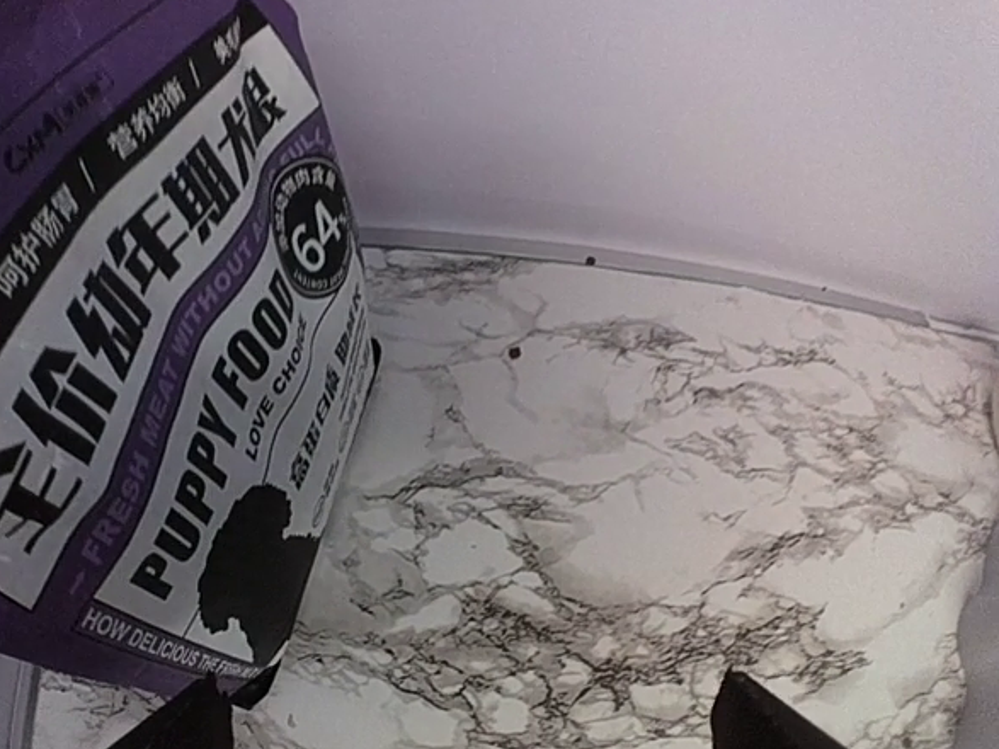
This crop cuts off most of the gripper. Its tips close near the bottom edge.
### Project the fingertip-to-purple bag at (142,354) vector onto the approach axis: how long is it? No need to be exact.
8 centimeters

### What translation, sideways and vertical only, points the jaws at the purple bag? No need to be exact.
left by 10 centimeters, up by 4 centimeters

